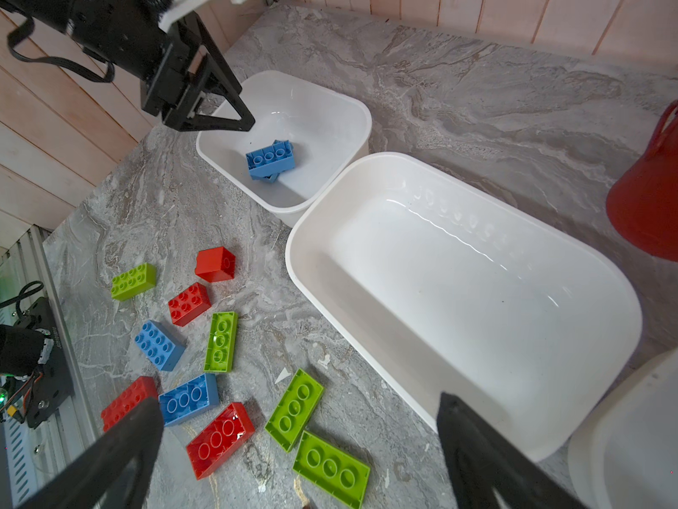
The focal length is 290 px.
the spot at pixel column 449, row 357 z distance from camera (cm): 27.6
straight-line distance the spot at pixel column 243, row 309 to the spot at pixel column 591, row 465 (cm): 31.4
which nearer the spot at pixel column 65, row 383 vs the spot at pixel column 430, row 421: spot at pixel column 430, row 421
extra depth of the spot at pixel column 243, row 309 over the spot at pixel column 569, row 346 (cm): 9.4
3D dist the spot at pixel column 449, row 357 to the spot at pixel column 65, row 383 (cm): 49.9
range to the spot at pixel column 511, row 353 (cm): 26.8
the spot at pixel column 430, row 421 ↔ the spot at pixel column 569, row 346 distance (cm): 13.5
